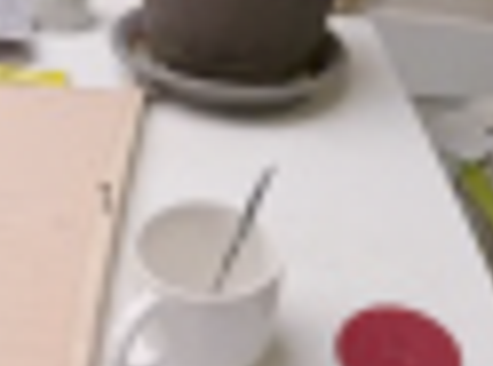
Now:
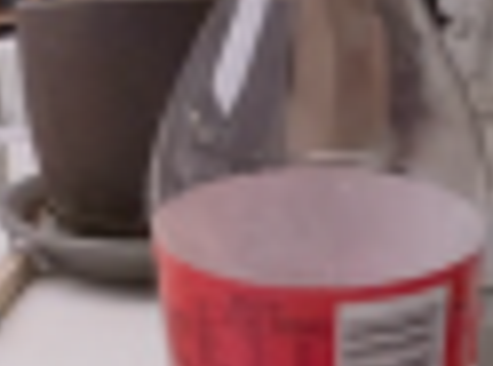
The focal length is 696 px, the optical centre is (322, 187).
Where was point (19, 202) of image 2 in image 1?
[123, 35]
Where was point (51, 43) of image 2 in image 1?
out of view
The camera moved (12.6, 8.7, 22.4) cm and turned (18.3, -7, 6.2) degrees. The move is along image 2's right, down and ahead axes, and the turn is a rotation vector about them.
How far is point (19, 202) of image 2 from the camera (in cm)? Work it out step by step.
Same point in image 1: (123, 35)
Lens distortion: too large to triangulate
Depth ~ 55.2 cm
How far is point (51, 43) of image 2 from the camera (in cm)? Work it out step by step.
Same point in image 1: out of view, so can't triangulate
Depth ~ 45.4 cm
